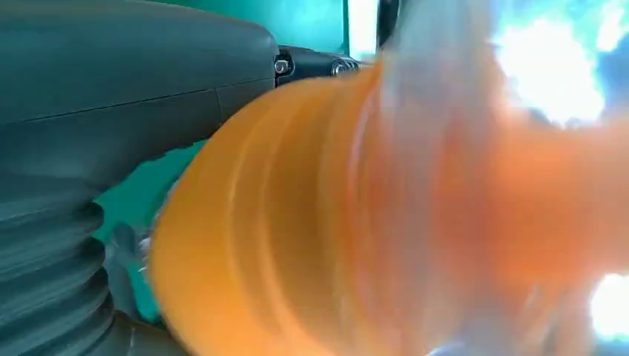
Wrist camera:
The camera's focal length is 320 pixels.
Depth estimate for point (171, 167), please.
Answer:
15.9 inches
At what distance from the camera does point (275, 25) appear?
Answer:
19.9 inches
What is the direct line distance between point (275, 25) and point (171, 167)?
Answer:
11.0 inches
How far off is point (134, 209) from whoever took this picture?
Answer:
14.5 inches
